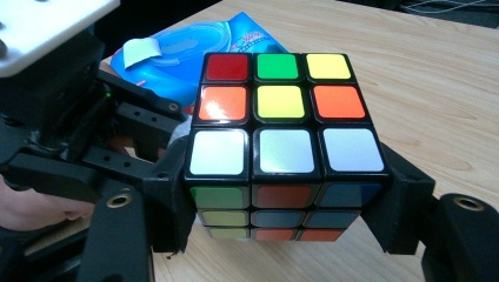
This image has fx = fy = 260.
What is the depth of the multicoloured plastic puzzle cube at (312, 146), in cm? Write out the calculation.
Real size: about 5.5 cm
Endpoints: (190, 146), (379, 146)
Size in the image = 379 - 190 = 189 px
Depth = focal length * real size / size in the image = 260 * 5.5 / 189 = 7.6 cm
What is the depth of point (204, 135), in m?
0.08
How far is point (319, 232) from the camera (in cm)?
9.9
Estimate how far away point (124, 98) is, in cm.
14.8
